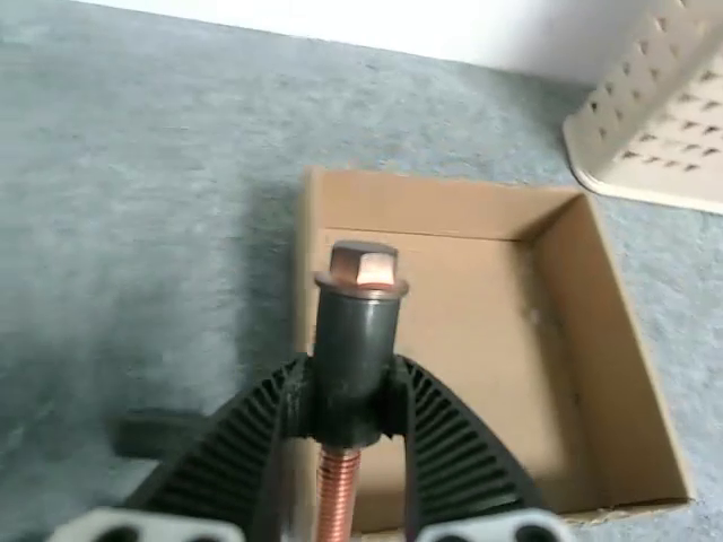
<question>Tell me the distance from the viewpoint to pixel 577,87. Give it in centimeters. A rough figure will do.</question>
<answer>43</answer>
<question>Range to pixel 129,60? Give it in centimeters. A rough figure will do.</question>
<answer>30</answer>
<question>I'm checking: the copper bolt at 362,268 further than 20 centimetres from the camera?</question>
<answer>No.</answer>
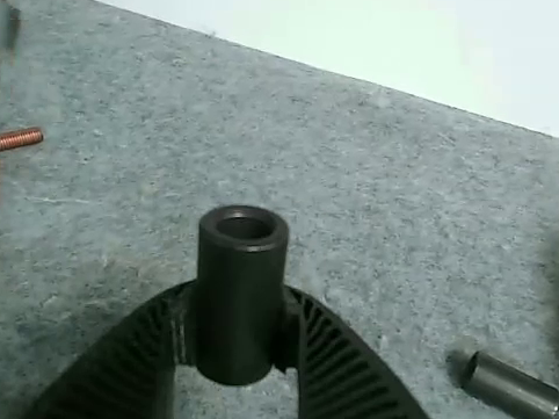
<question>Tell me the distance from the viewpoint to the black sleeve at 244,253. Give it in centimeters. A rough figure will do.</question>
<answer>10</answer>
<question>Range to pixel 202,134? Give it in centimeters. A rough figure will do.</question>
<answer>34</answer>
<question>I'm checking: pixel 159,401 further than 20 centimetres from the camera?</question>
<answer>No.</answer>
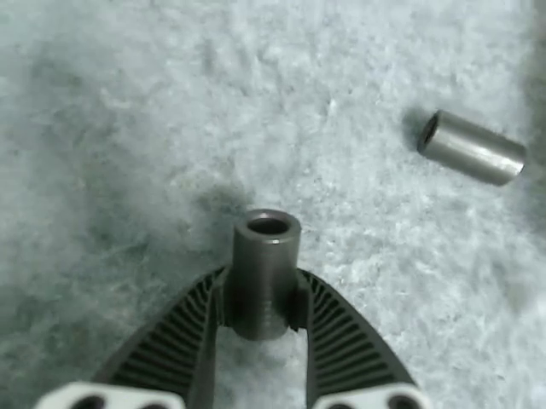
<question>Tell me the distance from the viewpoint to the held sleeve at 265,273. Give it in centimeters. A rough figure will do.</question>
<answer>10</answer>
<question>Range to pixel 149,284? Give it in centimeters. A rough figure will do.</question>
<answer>13</answer>
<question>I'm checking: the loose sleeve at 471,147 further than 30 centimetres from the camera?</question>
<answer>No.</answer>
